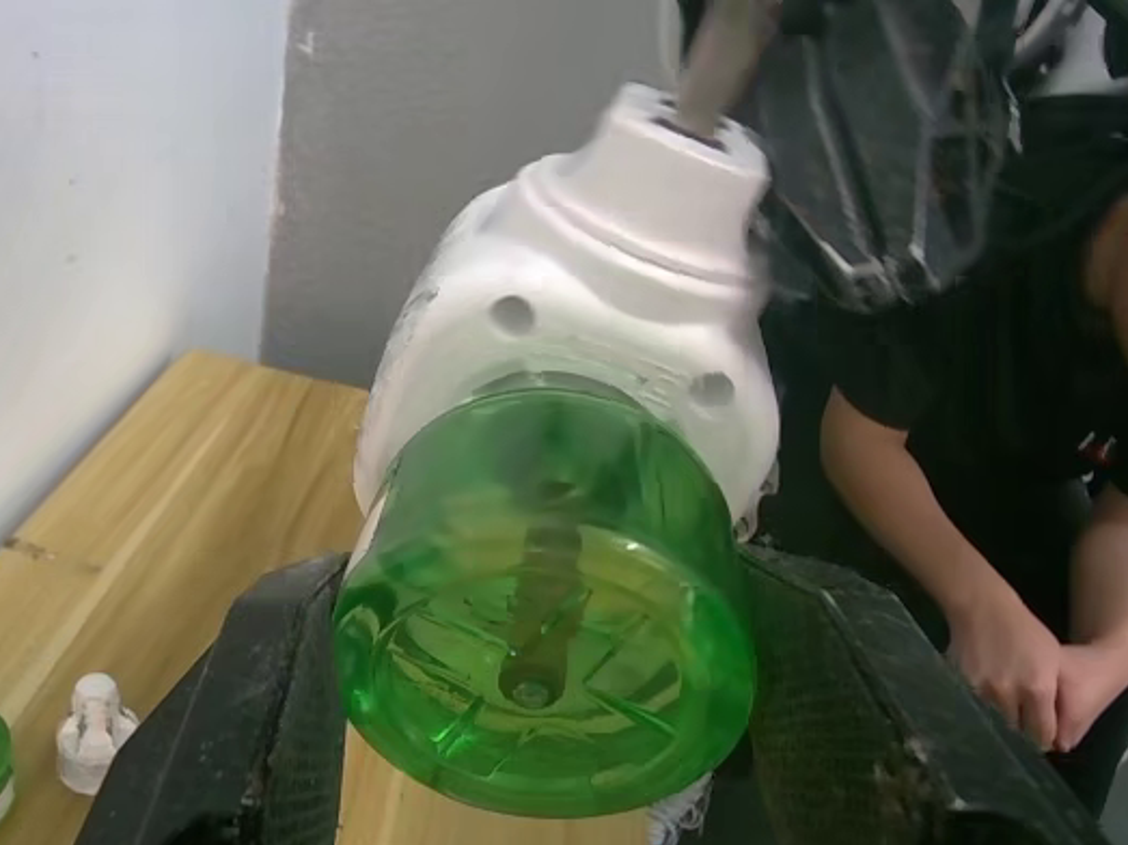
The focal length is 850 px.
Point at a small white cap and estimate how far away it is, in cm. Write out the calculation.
Pixel: (98, 727)
Edge pixels: (60, 778), (116, 688)
Span in pixels = sqrt((116 - 60)**2 + (778 - 688)**2) = 106 px
True span ~ 3.7 cm
Distance from the camera = focal length * true span / span in pixels = 850 * 3.7 / 106 = 29.7 cm
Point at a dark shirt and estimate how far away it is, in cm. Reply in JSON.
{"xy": [993, 434], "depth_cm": 77.6}
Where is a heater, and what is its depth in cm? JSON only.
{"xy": [615, 279], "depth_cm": 9.0}
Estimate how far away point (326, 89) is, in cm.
64.8
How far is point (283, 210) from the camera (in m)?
0.699
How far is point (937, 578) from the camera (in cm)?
74.7
